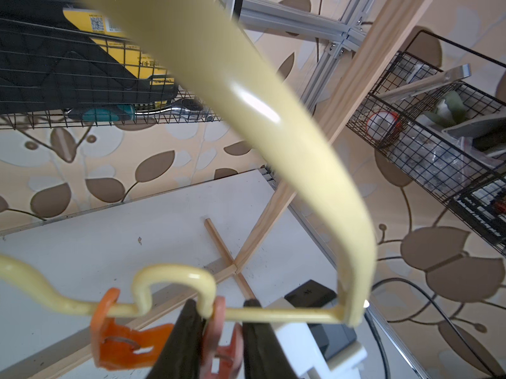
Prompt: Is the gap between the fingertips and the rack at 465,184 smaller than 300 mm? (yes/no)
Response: no

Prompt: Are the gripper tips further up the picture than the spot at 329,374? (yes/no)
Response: yes

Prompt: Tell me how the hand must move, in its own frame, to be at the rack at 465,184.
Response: right: 331 mm, down: 36 mm, forward: 198 mm

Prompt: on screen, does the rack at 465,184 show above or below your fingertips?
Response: above

